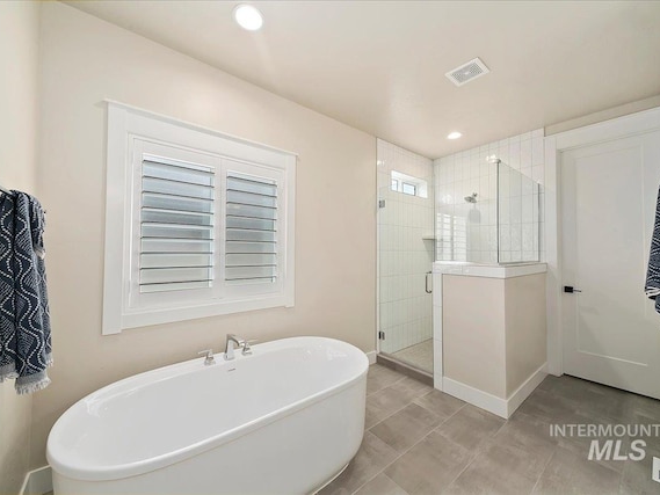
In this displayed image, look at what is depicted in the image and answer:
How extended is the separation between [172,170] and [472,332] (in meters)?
2.68

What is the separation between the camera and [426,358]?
3142 mm

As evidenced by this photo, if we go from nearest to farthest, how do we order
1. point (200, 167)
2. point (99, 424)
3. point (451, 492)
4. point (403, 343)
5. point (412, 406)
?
point (99, 424) < point (451, 492) < point (200, 167) < point (412, 406) < point (403, 343)

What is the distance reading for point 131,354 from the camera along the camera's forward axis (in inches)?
63.6

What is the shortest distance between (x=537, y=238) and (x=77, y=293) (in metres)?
3.94

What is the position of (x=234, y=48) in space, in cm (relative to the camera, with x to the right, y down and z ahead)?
(-64, -133, 178)

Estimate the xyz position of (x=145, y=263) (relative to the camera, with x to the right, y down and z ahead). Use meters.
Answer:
(-1.18, 0.10, 1.67)

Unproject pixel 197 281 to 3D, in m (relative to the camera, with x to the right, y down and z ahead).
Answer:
(-0.93, 0.23, 1.86)

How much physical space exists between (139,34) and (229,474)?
249 centimetres

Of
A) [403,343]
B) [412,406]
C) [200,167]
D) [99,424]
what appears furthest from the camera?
[403,343]

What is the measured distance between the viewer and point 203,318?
74.3 inches

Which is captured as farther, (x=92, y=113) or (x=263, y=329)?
(x=263, y=329)

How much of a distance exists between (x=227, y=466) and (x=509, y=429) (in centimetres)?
201

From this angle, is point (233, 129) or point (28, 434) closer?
point (28, 434)

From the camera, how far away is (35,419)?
1354mm

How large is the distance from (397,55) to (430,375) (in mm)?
2752

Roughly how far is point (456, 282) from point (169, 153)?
8.31ft

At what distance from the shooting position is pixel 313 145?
2.57 meters

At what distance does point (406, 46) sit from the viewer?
1786mm

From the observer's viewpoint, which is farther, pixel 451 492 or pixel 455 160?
pixel 455 160

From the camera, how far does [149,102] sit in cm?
169

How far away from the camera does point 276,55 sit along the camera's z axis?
1842mm

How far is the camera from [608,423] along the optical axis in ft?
6.87
